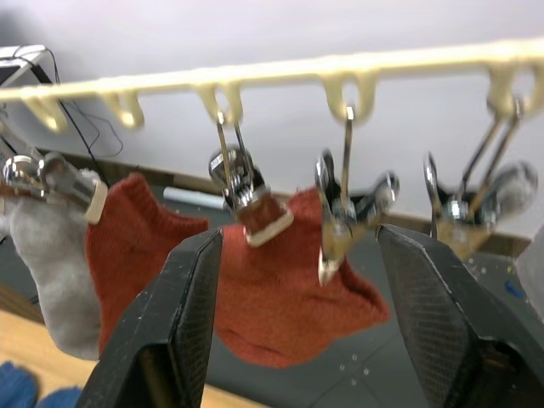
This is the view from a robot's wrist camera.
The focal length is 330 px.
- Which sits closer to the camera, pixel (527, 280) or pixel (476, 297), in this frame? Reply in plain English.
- Pixel (476, 297) is closer to the camera.
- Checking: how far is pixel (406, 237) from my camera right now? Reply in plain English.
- 0.090 metres, roughly.
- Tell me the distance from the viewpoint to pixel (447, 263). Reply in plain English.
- Maybe 0.073 metres.
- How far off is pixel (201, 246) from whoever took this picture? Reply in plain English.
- I'd say 0.084 metres.
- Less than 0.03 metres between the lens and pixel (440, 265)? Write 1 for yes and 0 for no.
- 0
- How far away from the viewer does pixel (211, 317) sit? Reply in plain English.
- 0.082 metres from the camera.
